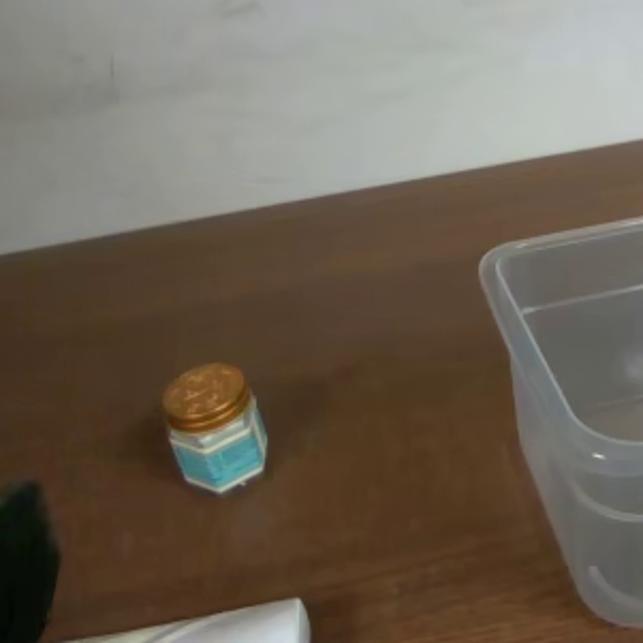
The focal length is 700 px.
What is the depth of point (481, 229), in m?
0.53
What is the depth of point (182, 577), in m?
0.29
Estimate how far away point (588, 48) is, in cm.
59.1
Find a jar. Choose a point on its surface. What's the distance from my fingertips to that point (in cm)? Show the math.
Where the fingertips would meet: at (388, 514), depth ≈ 9.5 cm
Jar: at (218, 441), depth ≈ 31.5 cm
Forward = object depth - fingertip depth = 31.5 - 9.5 = 22.0 cm
Right of the fingertips ≈ -7.9 cm
Down from the fingertips ≈ 4.5 cm
Total distance = √(forward² + right² + down²) = √(22.0² + (-7.9)² + 4.5²) = 23.8 cm
